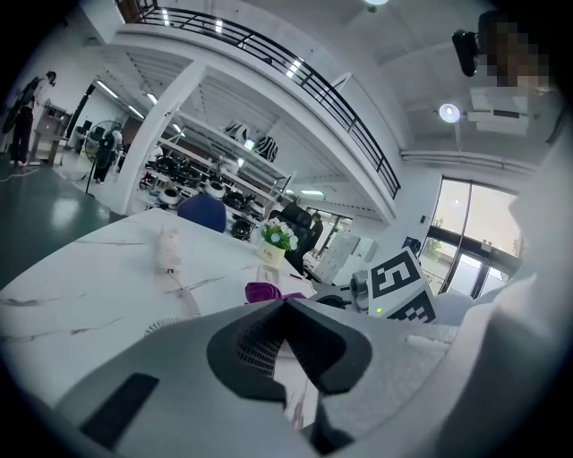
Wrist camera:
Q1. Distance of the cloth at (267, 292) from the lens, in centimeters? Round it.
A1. approximately 20 cm

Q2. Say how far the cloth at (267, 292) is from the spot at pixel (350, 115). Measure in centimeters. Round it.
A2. approximately 352 cm

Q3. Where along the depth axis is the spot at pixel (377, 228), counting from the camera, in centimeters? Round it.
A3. approximately 349 cm

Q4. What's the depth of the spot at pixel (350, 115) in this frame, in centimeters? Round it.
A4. approximately 219 cm

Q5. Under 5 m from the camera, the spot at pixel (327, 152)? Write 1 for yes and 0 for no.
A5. 1

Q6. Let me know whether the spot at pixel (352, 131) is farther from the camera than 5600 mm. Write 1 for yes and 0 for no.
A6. 0

